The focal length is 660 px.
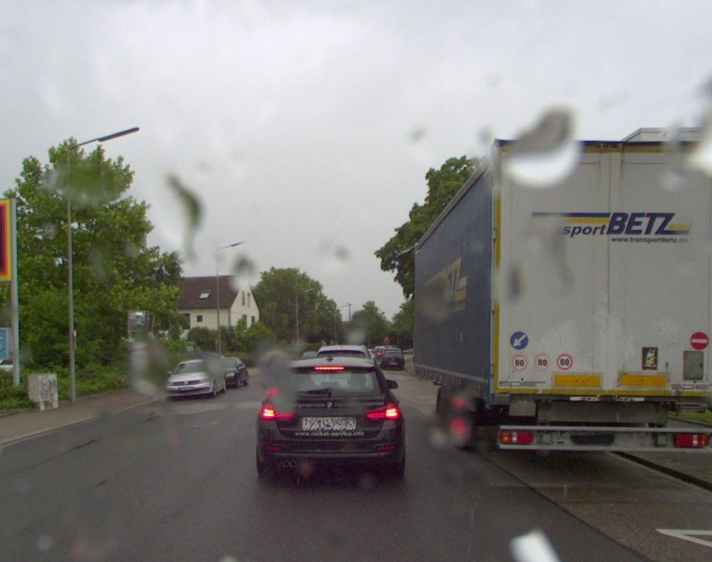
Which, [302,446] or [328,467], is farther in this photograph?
[328,467]

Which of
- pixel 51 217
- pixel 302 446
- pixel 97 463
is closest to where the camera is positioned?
pixel 302 446

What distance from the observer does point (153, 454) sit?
932cm

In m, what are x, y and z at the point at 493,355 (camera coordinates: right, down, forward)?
(1.49, 0.85, 7.43)

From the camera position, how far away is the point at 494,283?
7.49 meters

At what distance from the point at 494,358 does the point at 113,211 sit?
2753 cm

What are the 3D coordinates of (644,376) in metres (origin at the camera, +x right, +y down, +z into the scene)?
(3.12, 1.06, 7.45)

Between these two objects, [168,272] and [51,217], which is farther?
[168,272]

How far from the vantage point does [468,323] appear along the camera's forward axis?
7.69 meters

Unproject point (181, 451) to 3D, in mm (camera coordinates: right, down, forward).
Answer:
(-2724, 2600, 9694)

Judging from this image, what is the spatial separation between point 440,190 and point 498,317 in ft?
5.04

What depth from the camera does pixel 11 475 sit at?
8189 millimetres

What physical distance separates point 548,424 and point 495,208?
4.28m

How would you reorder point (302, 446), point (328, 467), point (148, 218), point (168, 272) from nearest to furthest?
point (302, 446) < point (328, 467) < point (148, 218) < point (168, 272)

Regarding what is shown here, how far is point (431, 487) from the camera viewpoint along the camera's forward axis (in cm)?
699

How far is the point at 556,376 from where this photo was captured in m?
7.42

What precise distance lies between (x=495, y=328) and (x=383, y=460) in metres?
1.91

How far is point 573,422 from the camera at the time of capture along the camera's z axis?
34.0 feet

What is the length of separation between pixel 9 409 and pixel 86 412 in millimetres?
1962

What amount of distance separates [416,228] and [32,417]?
2516 centimetres

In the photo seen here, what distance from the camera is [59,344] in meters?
24.3

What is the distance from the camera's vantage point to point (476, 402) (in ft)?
29.3

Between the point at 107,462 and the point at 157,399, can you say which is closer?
the point at 107,462
